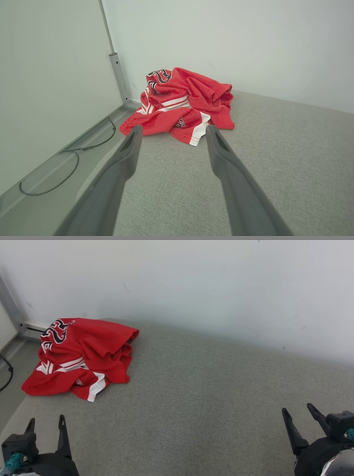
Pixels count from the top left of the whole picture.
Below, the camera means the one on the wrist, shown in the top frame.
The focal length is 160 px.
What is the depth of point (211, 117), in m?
0.33
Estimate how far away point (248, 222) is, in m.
0.05
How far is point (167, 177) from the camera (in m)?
0.27
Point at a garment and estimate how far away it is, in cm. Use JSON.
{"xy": [182, 101], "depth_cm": 34.0}
